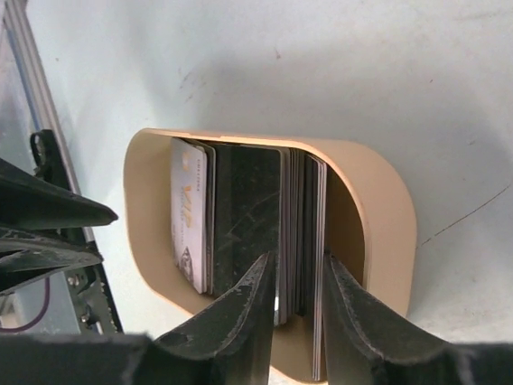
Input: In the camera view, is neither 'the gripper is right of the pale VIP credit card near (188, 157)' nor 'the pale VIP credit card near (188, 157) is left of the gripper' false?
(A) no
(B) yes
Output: (B)
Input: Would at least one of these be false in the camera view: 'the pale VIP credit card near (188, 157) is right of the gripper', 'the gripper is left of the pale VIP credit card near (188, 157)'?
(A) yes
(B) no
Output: (A)
